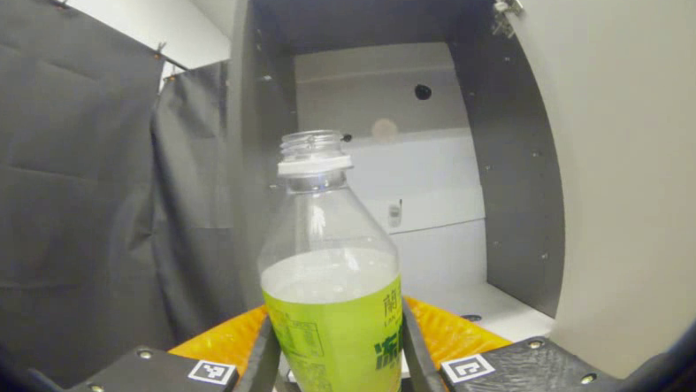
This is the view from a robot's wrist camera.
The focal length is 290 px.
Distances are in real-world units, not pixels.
Kindly provide the distance between pixel column 313, row 280 and pixel column 147, row 123. -> Roughly 124.1 centimeters.
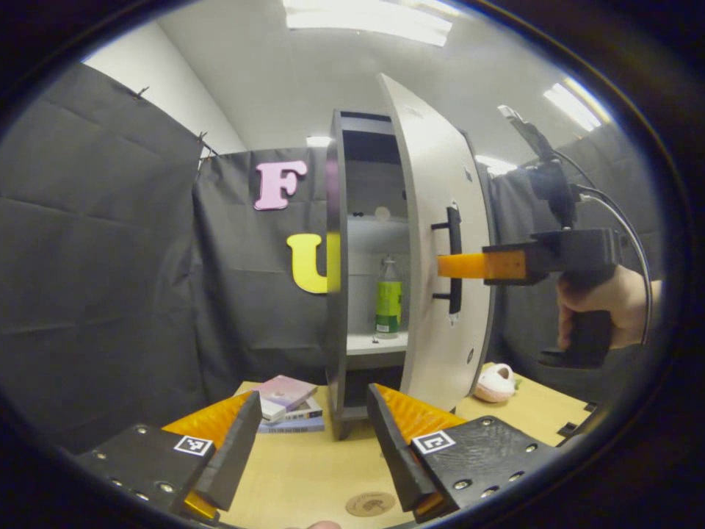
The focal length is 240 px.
Kindly provide the distance between pixel column 172, row 228 and pixel column 259, row 272. -> Roughly 50.3 centimeters.
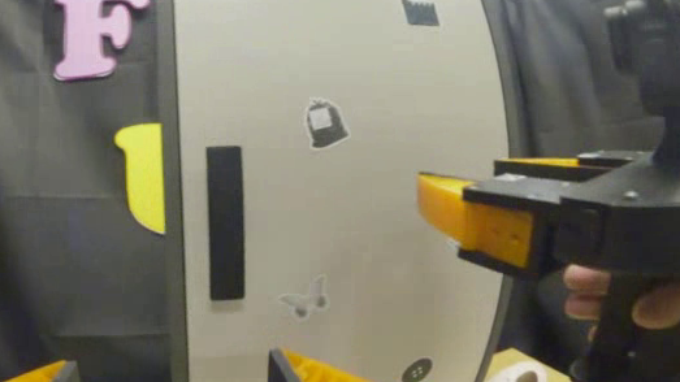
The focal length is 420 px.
Kindly provide the distance between pixel column 7, row 108 and pixel column 411, row 91. -> Roughly 101.0 centimeters.
